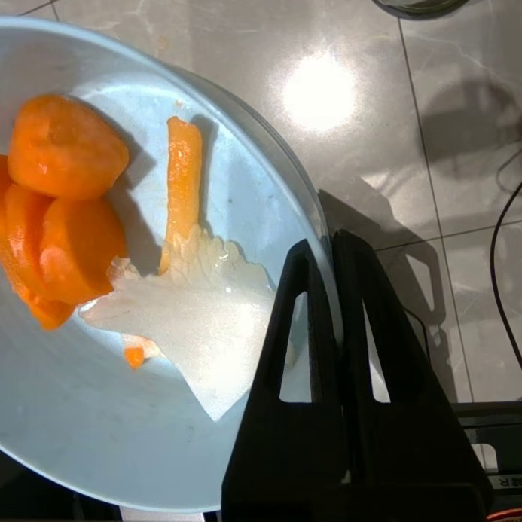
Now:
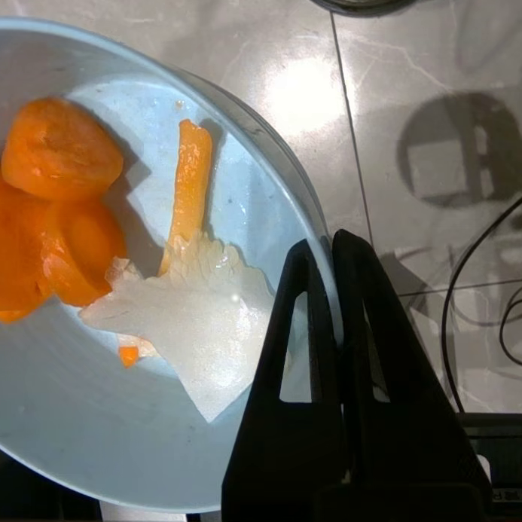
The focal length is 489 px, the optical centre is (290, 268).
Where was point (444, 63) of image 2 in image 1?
[485, 50]
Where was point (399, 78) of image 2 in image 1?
[451, 64]
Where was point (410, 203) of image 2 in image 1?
[463, 160]
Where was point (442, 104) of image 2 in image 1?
[485, 82]
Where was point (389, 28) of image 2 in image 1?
[444, 26]
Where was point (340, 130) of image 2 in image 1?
[406, 107]
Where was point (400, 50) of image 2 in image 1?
[451, 43]
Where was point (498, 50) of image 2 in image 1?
out of view
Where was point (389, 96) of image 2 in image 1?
[444, 79]
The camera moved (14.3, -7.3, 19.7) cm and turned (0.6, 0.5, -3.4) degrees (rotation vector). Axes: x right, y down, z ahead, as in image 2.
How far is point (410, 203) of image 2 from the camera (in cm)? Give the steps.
Match in image 1: (463, 160)
Lens distortion: small
With the camera's turn undone = (463, 160) rotated by (-0.6, -0.5, 3.4) degrees = (464, 176)
Shift in x = 464 - 410 = 54 px
Pixels from centre = 464 - 290 = 174 px
Depth = (focal length * move right - pixels from centre * move ahead) / shift = (489 * 14.3 - 174 * 19.7) / 54 = (6992.7 - 3427.8) / 54 = 3564.9 / 54 = 66.0 cm
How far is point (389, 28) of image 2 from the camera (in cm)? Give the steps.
Match in image 1: (444, 26)
Lens distortion: small
With the camera's turn undone = (444, 26) rotated by (-0.6, -0.5, 3.4) degrees = (452, 42)
Shift in x = 452 - 389 = 63 px
Pixels from centre = 452 - 290 = 162 px
Depth = (focal length * move right - pixels from centre * move ahead) / shift = (489 * 14.3 - 162 * 19.7) / 63 = (6992.7 - 3191.4) / 63 = 3801.3 / 63 = 60.3 cm
